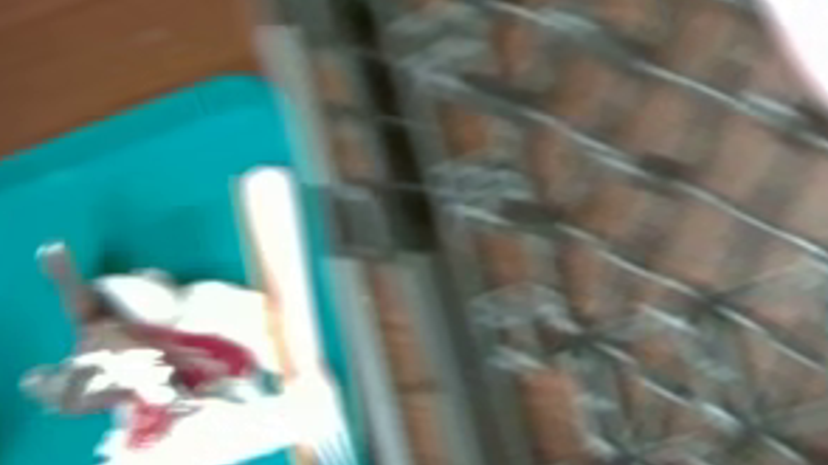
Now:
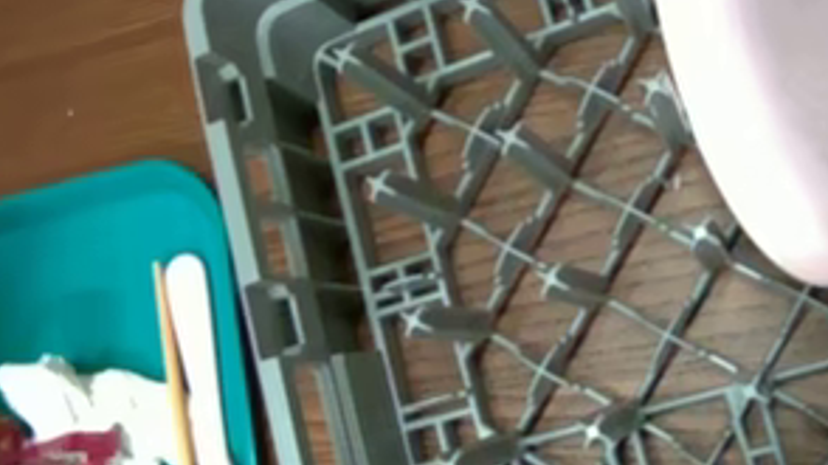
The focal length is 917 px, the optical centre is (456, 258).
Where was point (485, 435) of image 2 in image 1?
[571, 330]
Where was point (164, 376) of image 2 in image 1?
[252, 283]
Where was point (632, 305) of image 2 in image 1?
[716, 192]
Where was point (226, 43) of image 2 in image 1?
out of view
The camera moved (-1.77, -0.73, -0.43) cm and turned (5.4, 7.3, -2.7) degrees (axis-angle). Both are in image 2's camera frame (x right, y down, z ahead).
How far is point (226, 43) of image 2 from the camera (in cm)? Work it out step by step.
In image 1: out of view, so can't triangulate
Estimated depth ≈ 37.4 cm
